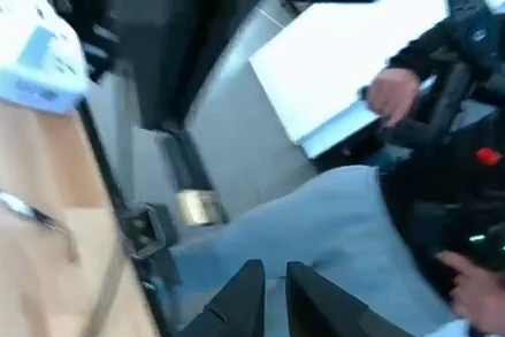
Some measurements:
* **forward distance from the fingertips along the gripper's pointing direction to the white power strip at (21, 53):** 26.3 cm
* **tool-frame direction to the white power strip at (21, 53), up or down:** up
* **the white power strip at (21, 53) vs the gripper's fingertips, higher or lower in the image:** higher
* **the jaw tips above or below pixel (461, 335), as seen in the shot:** above
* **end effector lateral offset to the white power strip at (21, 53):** 20.9 cm left
